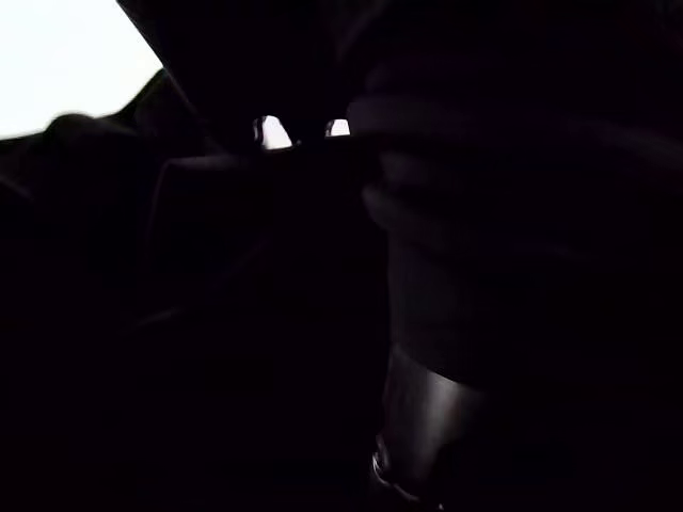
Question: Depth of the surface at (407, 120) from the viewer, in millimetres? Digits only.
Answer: 75

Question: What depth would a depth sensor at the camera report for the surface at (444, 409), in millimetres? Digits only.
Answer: 82

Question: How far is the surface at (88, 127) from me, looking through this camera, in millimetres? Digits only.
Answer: 97

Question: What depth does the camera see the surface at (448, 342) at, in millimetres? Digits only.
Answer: 62

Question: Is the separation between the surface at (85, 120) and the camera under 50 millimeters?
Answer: No

